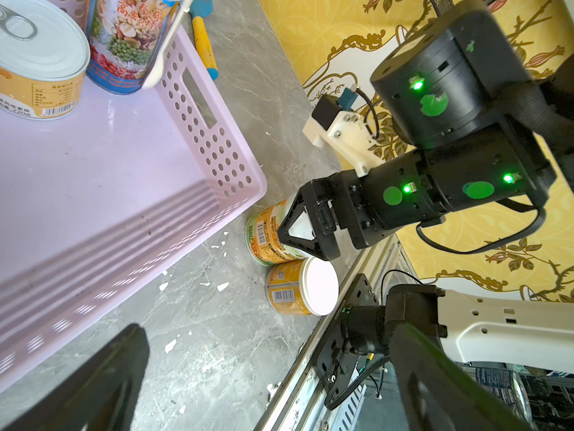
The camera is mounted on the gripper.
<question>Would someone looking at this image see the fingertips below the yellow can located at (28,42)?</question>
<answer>Yes.</answer>
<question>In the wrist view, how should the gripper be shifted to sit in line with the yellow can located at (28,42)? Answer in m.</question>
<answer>0.186 meters left / 0.095 meters up.</answer>
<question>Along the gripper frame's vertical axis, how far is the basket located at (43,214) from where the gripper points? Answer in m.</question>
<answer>0.029 meters down.</answer>
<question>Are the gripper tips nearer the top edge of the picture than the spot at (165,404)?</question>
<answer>Yes.</answer>
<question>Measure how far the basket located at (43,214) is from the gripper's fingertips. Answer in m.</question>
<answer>0.233 meters.</answer>
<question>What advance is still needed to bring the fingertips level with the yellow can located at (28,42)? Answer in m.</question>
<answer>0.168 meters.</answer>
